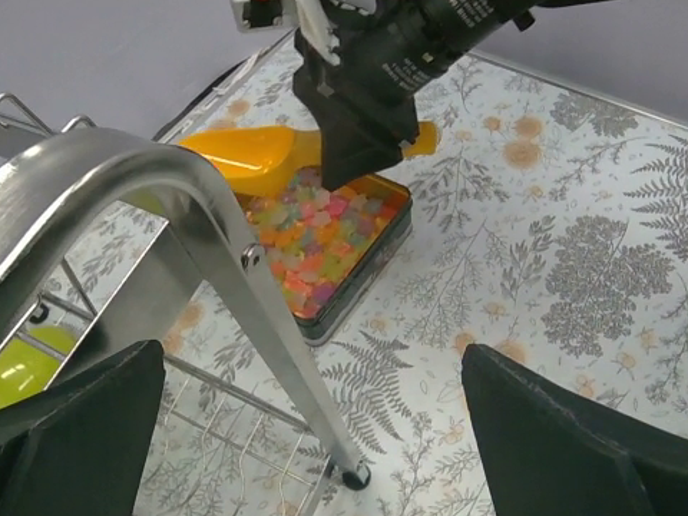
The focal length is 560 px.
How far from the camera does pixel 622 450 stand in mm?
79

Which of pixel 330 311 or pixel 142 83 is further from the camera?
pixel 142 83

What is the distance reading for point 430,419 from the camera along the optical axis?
0.476 metres

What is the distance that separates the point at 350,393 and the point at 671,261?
12.66 inches

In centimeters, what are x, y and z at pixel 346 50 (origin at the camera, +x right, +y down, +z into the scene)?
(0.1, -13.7, 37.9)

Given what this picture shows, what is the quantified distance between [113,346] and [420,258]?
423 millimetres

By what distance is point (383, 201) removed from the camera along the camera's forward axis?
58.7cm

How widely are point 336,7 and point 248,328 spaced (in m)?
0.246

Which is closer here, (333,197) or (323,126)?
(323,126)

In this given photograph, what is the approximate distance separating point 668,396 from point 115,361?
18.75 inches

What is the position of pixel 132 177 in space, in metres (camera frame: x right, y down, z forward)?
(-0.049, -0.019, 0.129)

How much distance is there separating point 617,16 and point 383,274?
377mm

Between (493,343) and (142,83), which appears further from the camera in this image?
(142,83)

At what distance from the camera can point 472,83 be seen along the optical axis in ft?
2.258

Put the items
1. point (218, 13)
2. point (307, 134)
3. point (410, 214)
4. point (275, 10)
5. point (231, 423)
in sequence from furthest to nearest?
point (218, 13), point (410, 214), point (231, 423), point (307, 134), point (275, 10)

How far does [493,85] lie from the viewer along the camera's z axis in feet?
2.238

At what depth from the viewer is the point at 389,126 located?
400 millimetres

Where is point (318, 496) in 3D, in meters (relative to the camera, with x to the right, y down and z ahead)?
(-0.021, 0.196, 0.452)

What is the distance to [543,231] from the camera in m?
0.565

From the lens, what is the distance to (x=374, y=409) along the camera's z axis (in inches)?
19.16

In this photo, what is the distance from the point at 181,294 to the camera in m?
0.195

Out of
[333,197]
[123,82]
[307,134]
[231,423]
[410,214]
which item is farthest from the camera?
[123,82]

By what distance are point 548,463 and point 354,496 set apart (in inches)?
15.29
